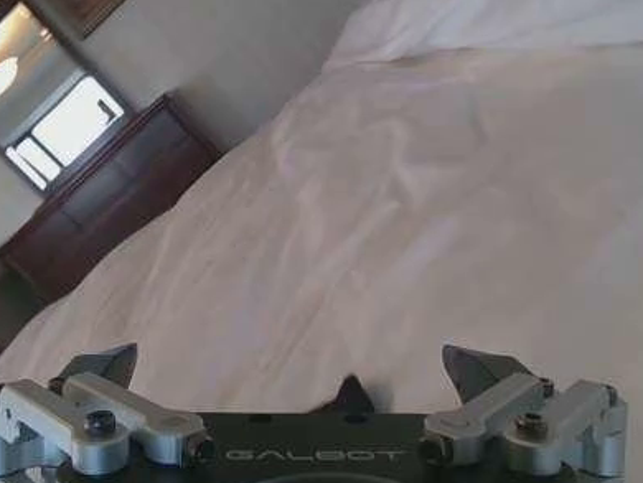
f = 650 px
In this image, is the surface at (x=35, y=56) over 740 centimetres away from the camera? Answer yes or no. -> no
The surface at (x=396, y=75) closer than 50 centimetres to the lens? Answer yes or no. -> no
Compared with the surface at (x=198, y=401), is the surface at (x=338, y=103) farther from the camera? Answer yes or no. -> yes
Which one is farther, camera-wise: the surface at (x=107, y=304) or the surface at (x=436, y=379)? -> surface at (x=107, y=304)
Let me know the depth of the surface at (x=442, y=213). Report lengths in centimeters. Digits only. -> 41.4
